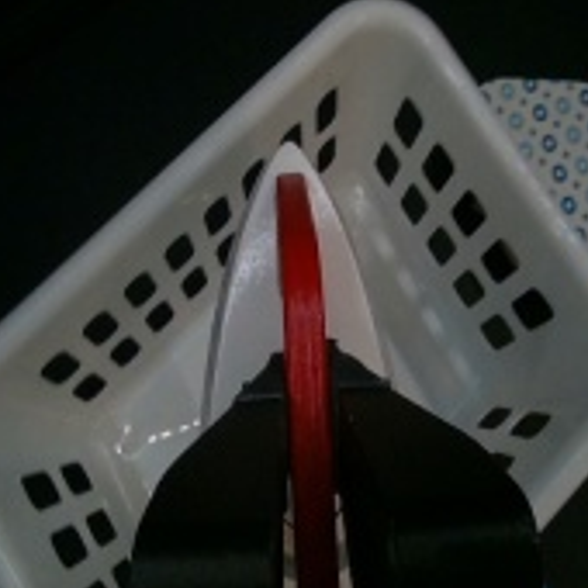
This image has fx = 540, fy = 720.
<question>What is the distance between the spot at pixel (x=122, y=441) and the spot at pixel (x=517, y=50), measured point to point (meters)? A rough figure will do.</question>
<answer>approx. 0.35 meters</answer>
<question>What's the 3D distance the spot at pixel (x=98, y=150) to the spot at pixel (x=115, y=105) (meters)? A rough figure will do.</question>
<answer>approx. 0.03 meters</answer>
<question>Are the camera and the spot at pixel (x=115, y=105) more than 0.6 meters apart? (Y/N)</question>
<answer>N</answer>
